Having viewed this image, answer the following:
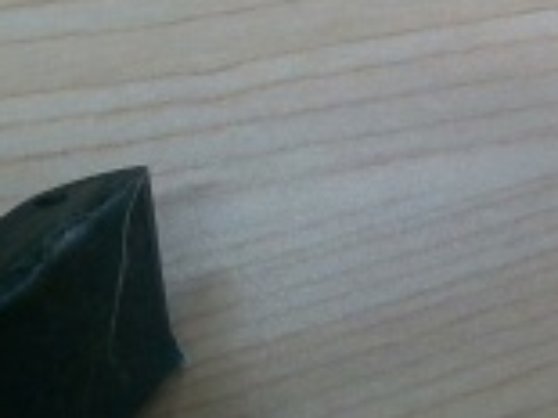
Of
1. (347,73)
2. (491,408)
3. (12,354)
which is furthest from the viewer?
(347,73)

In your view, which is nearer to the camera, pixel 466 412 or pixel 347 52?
pixel 466 412

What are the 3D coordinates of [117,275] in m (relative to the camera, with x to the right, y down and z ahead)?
(-0.015, 0.006, 0.082)

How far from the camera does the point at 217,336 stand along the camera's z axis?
104 mm

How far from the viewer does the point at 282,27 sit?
0.392 feet

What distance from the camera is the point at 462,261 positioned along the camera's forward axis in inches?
3.95

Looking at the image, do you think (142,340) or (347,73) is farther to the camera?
(347,73)

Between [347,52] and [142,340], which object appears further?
[347,52]

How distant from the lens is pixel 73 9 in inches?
5.06

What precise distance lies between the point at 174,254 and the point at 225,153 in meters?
0.01

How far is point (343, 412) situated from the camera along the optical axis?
0.10 meters

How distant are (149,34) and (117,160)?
0.068 ft

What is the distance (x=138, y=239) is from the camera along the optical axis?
86mm

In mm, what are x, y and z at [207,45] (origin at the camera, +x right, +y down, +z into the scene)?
(-10, -24, 121)

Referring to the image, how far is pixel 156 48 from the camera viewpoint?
12.3 cm

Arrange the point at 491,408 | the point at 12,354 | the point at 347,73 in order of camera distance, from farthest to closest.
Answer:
the point at 347,73 > the point at 491,408 > the point at 12,354

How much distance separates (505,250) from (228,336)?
0.121 ft

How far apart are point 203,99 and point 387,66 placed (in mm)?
27

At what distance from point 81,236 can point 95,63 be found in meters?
0.05

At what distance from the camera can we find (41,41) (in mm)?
127

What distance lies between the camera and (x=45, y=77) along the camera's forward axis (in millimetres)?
125

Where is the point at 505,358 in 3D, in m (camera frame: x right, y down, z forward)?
(0.028, 0.019, 0.095)
